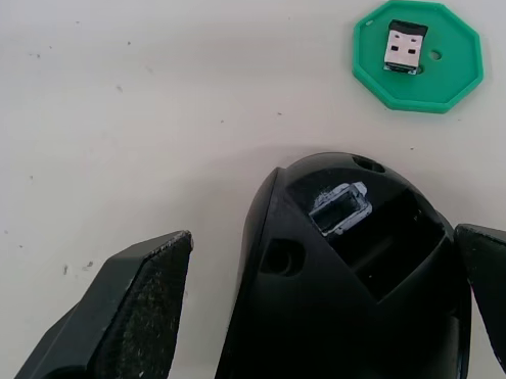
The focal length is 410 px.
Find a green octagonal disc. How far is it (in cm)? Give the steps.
Position in the image: (418, 55)
Opposite edges: (353, 53), (480, 59)
Apparent size = sqrt((480 - 353)**2 + (59 - 53)**2) = 127 px
True size ~ 4.4 cm
Distance from the camera = focal length * true size / apparent size = 410 * 4.4 / 127 = 14.2 cm
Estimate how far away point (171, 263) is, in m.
0.086
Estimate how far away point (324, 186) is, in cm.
10.0
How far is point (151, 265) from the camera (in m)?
0.074
